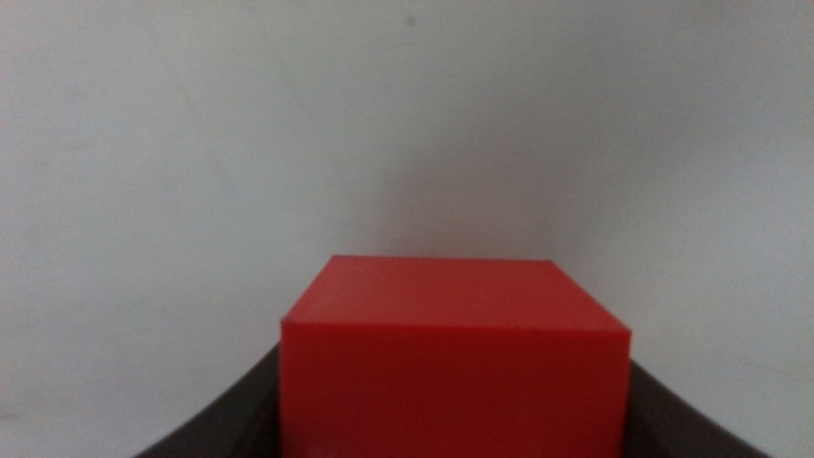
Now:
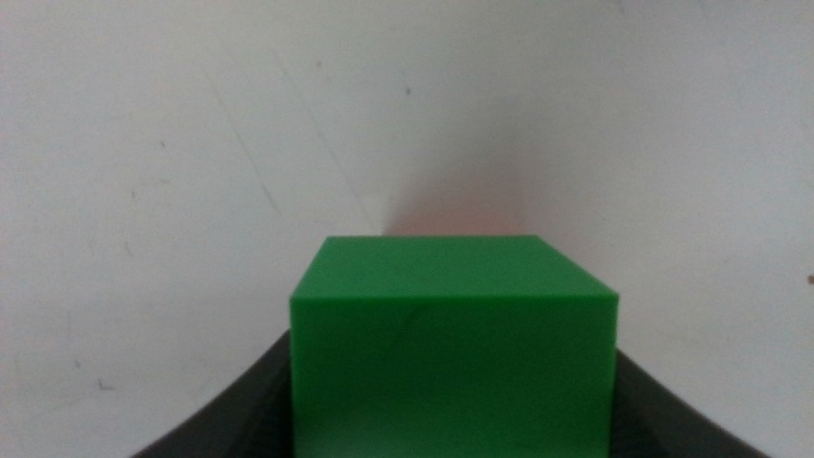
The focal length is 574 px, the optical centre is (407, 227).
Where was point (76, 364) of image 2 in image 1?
out of view
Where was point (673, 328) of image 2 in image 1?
[753, 348]
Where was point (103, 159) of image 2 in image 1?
[6, 119]
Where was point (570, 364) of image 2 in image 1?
moved
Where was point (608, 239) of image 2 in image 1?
[673, 230]
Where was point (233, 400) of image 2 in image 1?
on the gripper
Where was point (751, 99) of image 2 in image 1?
out of view
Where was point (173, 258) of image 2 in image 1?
[100, 249]
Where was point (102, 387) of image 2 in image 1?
[21, 408]
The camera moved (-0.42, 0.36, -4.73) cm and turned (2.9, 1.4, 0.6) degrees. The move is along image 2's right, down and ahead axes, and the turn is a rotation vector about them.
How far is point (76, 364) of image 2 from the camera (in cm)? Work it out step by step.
Match in image 1: out of view, so can't triangulate
Depth ~ 20.0 cm
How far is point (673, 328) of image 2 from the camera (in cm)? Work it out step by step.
Match in image 1: (753, 348)
Lens distortion: small
Without the rotation = (753, 348) rotated by (-2.9, -1.4, -0.6) degrees = (739, 373)
Shift in x = 739 - 673 = 66 px
Pixels from centre = 739 - 407 = 332 px
Depth = (focal length * move right - pixels from centre * move ahead) / shift = (574 * (-0.42) - 332 * (-4.73)) / 66 = (-241.08 - (-1570.36)) / 66 = 1329.28 / 66 = 20.1 cm
